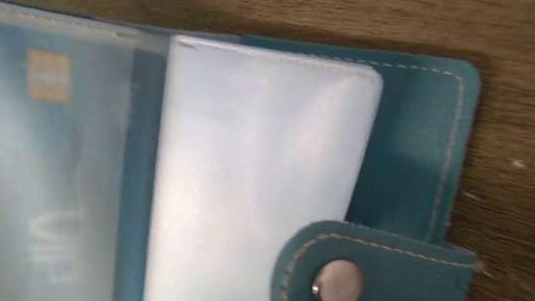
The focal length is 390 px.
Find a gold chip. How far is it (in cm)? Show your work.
Pixel: (49, 76)
Opposite edges: (48, 53), (48, 101)
Apparent size = 101 − 53 = 48 px
Physical size ≈ 1.1 cm
Depth = focal length × physical size ÷ apparent size = 390 × 1.1 ÷ 48 = 8.9 cm
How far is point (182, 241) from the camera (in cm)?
10.1
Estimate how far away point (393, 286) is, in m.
0.07
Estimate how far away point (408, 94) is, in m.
0.09
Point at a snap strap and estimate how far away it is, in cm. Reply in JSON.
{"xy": [373, 284], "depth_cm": 7.2}
